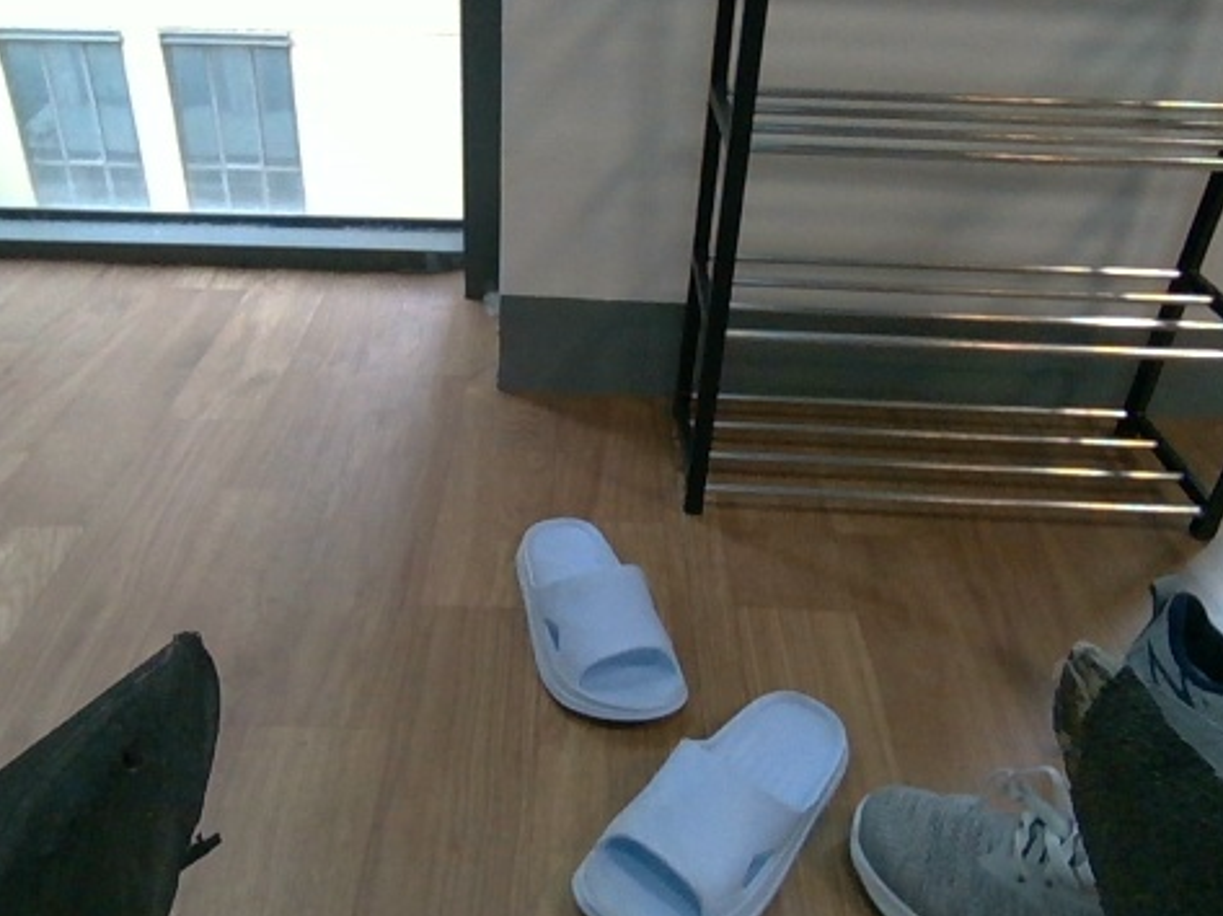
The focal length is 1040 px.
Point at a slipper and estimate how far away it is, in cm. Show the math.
Location: (686, 868)
Endpoints: (657, 777), (787, 871)
Size in pixels = √((787 - 657)² + (871 - 777)²) = 160 px
True size ≈ 9.1 cm
Depth = focal length · true size / size in pixels = 1040 · 9.1 / 160 = 59.1 cm
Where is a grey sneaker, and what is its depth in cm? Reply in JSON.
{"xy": [986, 886], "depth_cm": 57.9}
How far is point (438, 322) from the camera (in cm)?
131.7
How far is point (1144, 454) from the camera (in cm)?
100.7
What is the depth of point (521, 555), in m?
0.87
